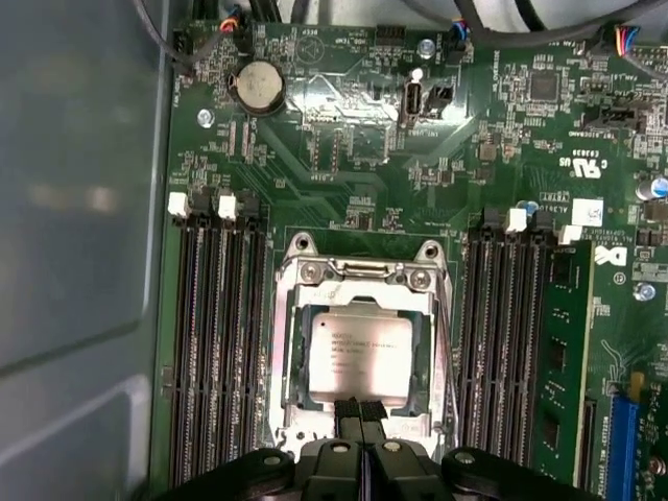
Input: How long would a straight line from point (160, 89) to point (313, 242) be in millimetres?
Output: 93
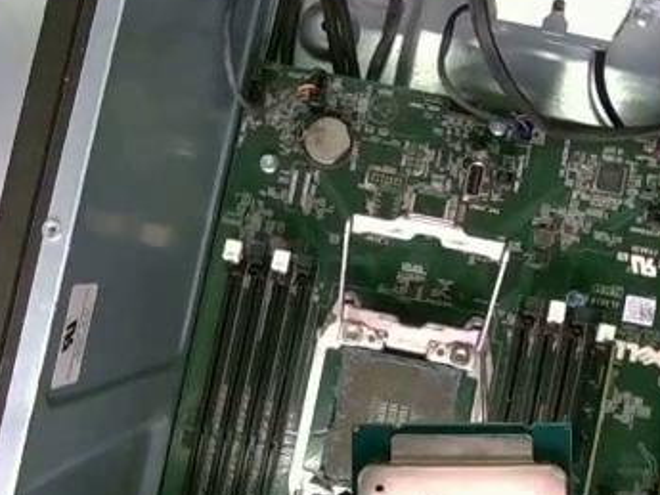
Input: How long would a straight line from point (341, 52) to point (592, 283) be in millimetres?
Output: 152
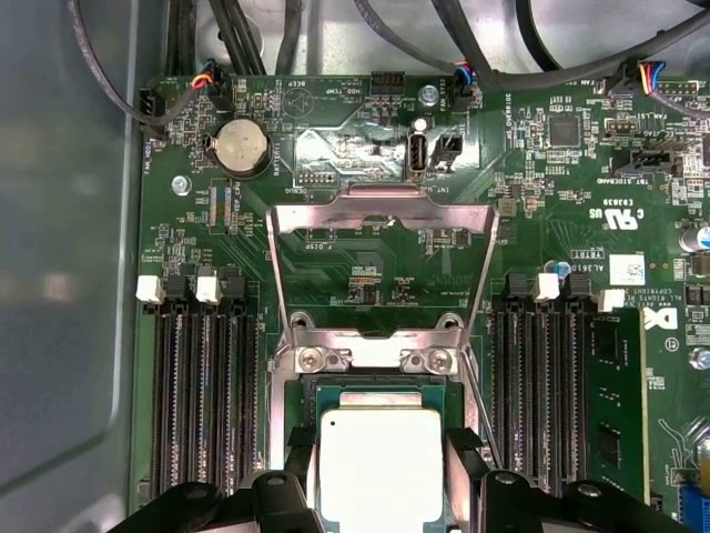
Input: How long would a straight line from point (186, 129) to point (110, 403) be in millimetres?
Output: 105
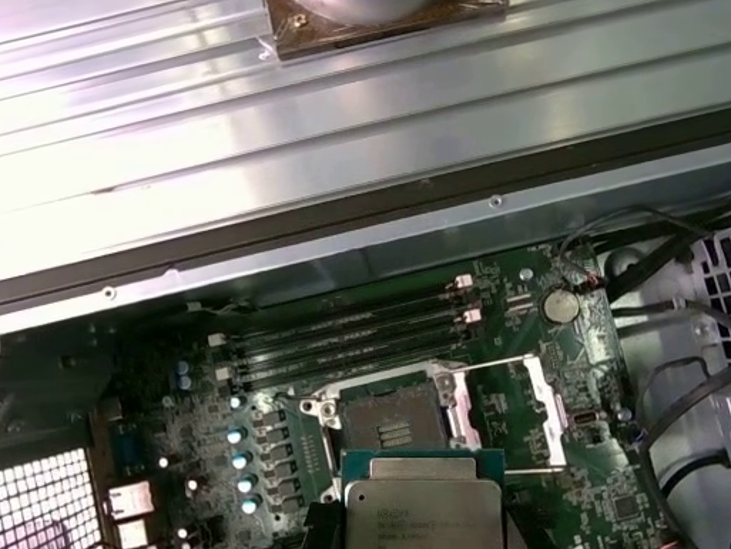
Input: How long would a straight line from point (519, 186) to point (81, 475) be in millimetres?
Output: 263
